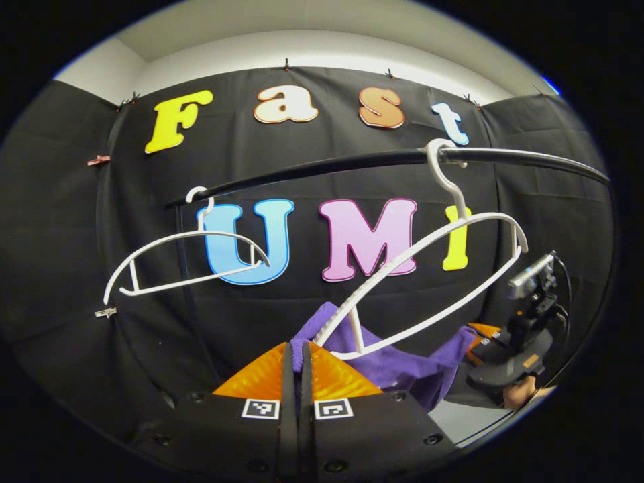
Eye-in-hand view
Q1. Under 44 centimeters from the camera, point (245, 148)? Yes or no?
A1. no

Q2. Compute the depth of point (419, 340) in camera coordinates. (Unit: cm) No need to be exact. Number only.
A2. 78

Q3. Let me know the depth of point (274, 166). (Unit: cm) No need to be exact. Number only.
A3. 67

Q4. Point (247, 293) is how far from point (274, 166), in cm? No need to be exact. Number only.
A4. 50

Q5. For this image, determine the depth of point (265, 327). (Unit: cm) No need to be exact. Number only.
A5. 71

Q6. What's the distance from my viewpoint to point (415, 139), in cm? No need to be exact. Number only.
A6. 73

